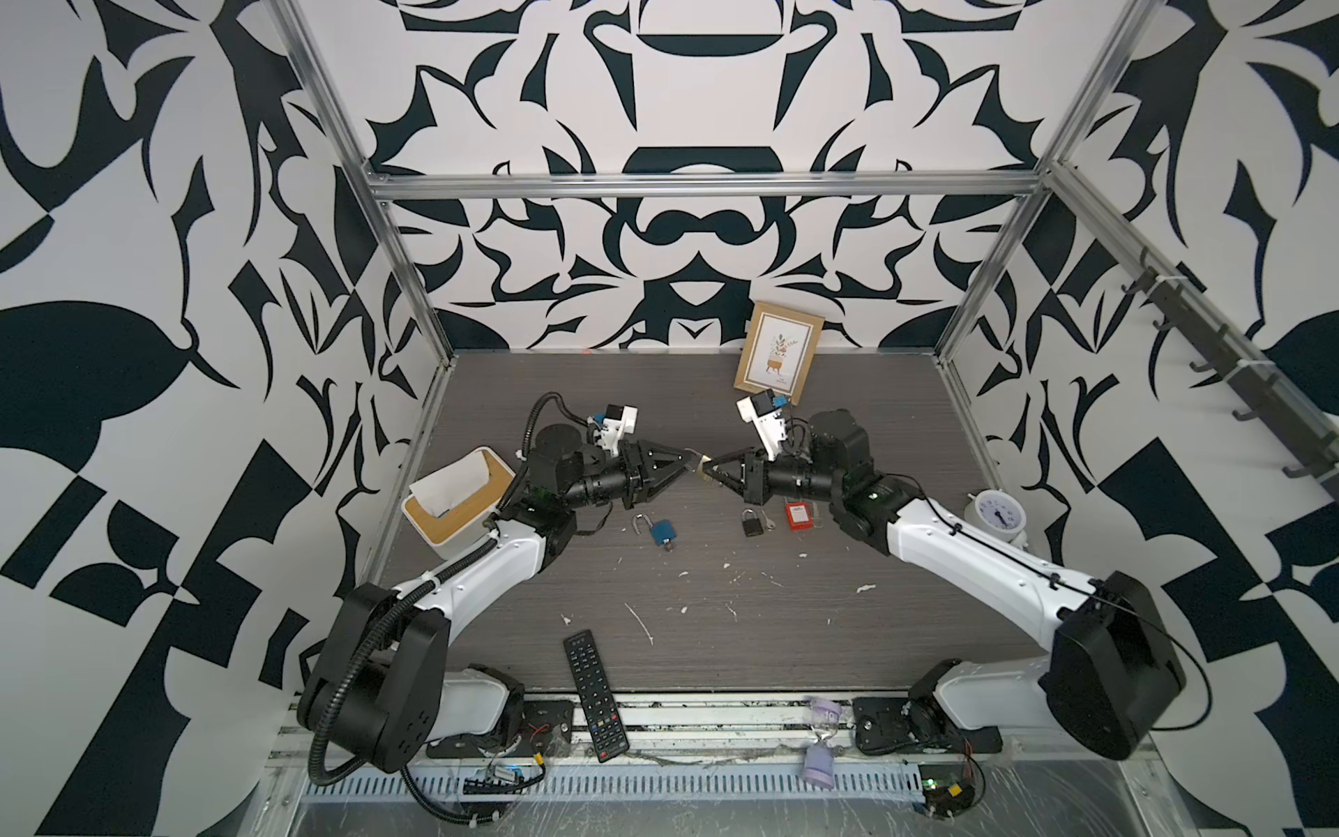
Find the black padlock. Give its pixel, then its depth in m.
(752, 524), 0.963 m
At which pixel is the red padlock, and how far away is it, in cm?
(798, 515), 96.1 cm
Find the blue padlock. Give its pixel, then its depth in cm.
(663, 532), 95.2 cm
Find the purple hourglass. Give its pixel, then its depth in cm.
(819, 762), 71.3 cm
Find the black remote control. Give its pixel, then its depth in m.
(609, 734), 0.736 m
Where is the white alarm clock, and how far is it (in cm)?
(996, 512), 94.8 cm
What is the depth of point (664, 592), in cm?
89.2
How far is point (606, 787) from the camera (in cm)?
71.4
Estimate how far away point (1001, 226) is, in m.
1.042
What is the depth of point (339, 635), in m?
0.438
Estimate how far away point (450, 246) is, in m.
1.064
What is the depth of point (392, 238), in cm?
102.2
